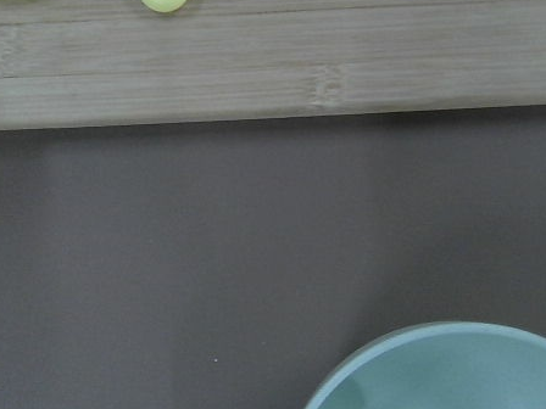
**Give the 3D distance separating pixel (535, 256) and pixel (516, 268). I need it in inches.**
~0.4 inches.

**Give the 3D distance separating pixel (352, 313) and pixel (16, 303). I need it in inches.**
~5.9 inches.

**Give the 3D distance separating pixel (241, 178) and pixel (53, 278). I need it in inches.**
~3.8 inches.

**Could you estimate how far pixel (16, 303) is from the camera? I need it in inches.**
~10.1 inches.

**is pixel (352, 313) further away than 5 inches from cam
True or false?**
True.

**How far back from the lens is pixel (535, 256)? I need it in inches.**
~9.8 inches.

